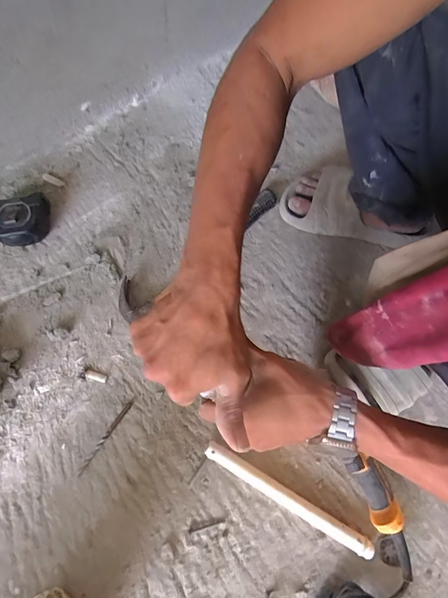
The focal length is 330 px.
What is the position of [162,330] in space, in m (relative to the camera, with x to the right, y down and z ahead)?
(-0.049, 0.025, 0.257)

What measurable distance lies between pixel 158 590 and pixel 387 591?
0.934 feet

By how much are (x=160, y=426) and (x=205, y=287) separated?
297 mm

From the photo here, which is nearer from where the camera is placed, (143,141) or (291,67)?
(291,67)

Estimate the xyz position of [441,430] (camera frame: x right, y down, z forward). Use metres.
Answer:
(0.187, 0.113, 0.281)

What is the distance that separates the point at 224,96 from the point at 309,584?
55.7cm

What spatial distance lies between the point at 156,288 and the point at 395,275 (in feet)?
1.163

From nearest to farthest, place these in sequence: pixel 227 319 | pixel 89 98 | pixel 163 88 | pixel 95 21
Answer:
1. pixel 227 319
2. pixel 95 21
3. pixel 89 98
4. pixel 163 88

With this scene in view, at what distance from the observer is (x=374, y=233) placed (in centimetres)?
54.1

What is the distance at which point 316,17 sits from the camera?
0.231 metres

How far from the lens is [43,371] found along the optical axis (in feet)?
1.595

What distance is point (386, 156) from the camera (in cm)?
39.9

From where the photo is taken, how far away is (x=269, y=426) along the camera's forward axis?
27.7 cm

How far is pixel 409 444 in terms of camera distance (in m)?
0.257

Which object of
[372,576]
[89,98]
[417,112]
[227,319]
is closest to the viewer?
[227,319]

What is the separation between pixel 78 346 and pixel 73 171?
323 millimetres

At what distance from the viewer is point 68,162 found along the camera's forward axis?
0.598 m

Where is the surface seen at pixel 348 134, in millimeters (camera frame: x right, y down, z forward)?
(157, -207, 411)

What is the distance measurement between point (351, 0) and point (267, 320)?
0.379m

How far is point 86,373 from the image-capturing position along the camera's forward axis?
1.591 feet

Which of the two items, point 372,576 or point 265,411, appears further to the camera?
point 372,576

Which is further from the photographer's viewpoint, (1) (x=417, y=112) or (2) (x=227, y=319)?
(1) (x=417, y=112)

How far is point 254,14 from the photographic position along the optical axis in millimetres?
667
